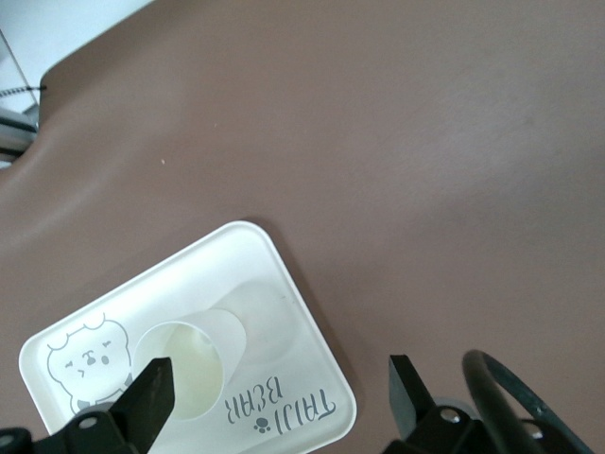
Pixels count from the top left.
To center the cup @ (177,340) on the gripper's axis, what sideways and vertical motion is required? Left by 0.105 m, then down by 0.063 m.
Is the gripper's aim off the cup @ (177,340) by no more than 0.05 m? No.
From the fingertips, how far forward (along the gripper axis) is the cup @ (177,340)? Approx. 0.168 m.
